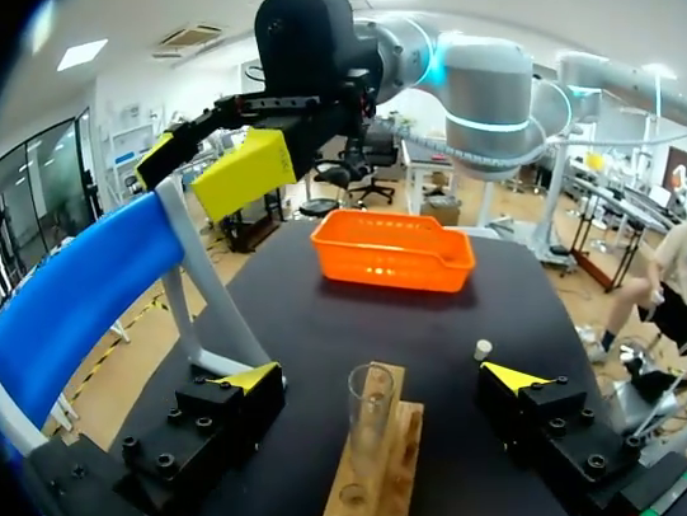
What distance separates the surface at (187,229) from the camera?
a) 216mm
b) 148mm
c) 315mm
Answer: a
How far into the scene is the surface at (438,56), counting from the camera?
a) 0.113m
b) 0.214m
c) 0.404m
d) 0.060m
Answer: b
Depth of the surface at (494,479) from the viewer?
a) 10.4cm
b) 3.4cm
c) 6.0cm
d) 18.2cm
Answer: d
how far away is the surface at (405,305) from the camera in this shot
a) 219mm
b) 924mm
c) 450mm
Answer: c
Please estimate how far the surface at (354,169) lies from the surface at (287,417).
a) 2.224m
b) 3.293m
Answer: a
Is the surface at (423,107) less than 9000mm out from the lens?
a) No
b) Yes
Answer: b
